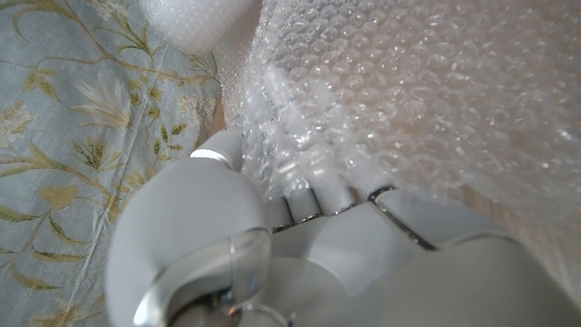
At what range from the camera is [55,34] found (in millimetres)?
383

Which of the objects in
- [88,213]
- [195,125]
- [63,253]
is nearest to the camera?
[63,253]

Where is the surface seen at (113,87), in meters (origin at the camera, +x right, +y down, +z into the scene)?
(-0.375, -0.162, 0.440)

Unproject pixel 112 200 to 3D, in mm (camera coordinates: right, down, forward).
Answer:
(-340, 57, 395)

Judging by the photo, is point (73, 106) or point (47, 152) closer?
point (47, 152)

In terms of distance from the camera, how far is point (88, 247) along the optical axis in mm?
358

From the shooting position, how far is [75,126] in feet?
1.23

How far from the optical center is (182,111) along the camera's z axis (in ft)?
1.81

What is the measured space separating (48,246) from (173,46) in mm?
500

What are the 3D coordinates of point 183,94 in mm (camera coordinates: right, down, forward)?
(-286, -191, 564)

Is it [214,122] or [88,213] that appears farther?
[214,122]

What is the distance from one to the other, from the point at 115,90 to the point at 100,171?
0.17 meters

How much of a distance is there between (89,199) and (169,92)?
29.5 cm

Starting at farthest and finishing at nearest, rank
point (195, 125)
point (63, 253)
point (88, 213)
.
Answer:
1. point (195, 125)
2. point (88, 213)
3. point (63, 253)

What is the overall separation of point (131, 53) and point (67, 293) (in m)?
0.47

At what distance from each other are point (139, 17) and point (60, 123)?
327 mm

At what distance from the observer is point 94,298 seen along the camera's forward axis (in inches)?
14.28

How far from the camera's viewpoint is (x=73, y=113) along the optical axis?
37.6 cm

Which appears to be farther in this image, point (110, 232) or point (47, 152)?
point (110, 232)

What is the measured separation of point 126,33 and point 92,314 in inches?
22.01

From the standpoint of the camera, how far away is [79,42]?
41.0cm

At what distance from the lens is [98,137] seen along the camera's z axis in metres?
0.40

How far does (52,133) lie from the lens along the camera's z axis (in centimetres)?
34.6
